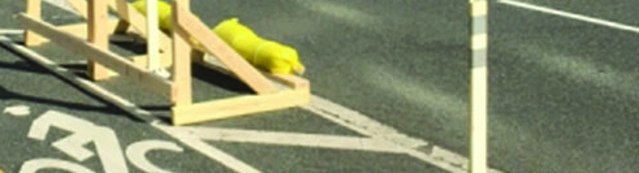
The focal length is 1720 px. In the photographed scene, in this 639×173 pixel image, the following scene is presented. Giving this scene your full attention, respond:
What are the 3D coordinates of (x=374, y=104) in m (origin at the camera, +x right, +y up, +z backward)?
(0.36, -0.12, -11.35)

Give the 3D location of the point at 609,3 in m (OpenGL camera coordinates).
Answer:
(2.60, 0.75, -15.74)

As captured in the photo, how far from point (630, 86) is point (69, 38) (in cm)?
395

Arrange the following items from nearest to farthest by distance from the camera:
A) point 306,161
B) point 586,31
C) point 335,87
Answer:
point 306,161 → point 335,87 → point 586,31

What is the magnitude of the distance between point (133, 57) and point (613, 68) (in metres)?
3.51

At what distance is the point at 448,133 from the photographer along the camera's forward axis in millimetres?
10508

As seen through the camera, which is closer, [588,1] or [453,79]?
[453,79]

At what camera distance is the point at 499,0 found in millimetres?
15915

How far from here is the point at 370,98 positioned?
11565 mm

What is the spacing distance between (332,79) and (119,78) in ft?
5.00

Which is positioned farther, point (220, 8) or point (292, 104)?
point (220, 8)

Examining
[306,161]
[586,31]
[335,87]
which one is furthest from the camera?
[586,31]

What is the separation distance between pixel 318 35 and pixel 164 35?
159 centimetres

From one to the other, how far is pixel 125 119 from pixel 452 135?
6.84ft

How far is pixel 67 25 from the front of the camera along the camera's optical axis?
1415 cm

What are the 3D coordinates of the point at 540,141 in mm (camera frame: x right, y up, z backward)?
(1305, -323, -10366)

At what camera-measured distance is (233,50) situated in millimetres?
11624

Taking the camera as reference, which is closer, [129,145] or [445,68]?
[129,145]

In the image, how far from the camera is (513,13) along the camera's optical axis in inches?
597

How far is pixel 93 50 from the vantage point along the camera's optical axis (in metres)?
11.9

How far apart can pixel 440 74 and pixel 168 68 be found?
1.93 m

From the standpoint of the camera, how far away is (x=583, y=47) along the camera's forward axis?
13.5m

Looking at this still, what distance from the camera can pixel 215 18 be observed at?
15.0 m
